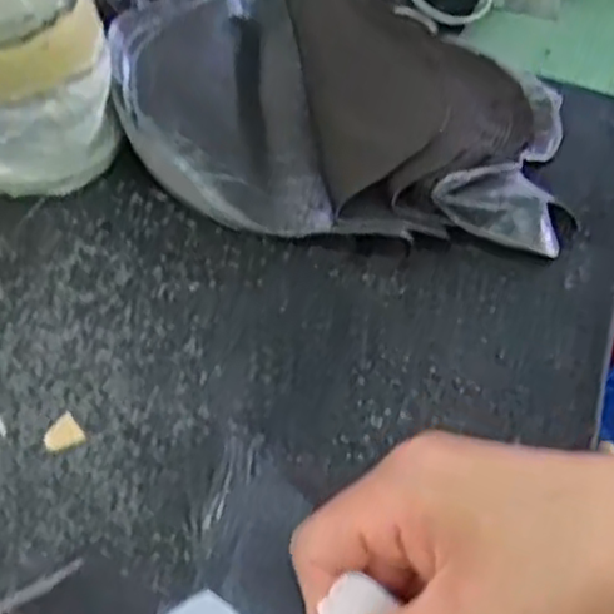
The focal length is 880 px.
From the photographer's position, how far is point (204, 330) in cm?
35.1

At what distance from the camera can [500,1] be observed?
1.791 ft

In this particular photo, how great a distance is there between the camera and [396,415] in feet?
1.083

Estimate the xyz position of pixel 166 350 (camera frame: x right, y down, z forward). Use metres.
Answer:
(-0.055, 0.017, 0.345)

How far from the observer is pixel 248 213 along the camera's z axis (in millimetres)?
390

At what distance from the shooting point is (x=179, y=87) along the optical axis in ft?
1.332

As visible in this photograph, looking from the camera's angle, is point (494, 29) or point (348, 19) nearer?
point (348, 19)

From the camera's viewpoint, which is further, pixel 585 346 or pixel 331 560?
pixel 585 346

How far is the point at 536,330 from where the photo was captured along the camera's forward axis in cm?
36.2

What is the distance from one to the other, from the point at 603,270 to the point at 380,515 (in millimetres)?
205

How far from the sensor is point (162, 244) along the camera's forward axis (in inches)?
14.95

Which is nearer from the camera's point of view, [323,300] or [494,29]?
[323,300]

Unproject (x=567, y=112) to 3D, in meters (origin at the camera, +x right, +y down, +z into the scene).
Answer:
(0.129, -0.096, 0.439)

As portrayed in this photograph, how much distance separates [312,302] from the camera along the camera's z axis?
362 mm

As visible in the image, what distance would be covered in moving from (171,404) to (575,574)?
0.546 ft

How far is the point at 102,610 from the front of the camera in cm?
26.3

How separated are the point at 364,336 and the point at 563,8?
32.1 centimetres

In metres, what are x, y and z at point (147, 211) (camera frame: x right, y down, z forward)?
(-0.069, -0.041, 0.391)

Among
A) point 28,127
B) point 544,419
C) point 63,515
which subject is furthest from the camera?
point 28,127

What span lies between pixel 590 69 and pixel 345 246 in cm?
23.6

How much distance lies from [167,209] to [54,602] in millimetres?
182

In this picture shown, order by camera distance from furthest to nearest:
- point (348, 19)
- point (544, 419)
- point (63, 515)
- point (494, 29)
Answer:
point (494, 29)
point (348, 19)
point (544, 419)
point (63, 515)

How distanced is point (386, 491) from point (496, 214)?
18.2 centimetres
